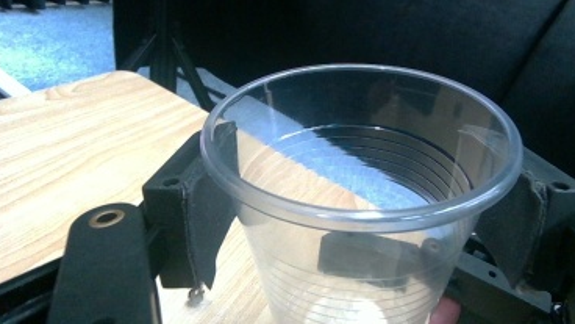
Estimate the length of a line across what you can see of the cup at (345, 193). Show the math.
Real size ≈ 5.3 cm
Edges: (225, 192), (503, 195)
Size in pixels = √((503 − 225)² + (195 − 192)²) = 278 px
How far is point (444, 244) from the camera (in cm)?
6.7
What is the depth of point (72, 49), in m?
1.594
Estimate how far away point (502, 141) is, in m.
0.079
